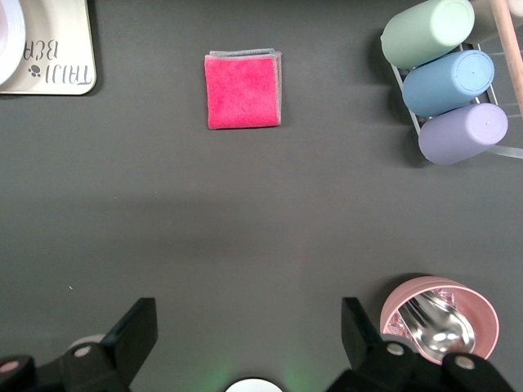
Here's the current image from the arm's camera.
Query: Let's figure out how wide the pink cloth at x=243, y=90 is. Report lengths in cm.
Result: 12.0 centimetres.
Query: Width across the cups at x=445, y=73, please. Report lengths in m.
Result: 0.067 metres.
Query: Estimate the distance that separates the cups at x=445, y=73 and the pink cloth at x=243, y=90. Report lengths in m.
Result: 0.285 metres.
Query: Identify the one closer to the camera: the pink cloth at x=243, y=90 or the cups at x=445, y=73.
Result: The cups.
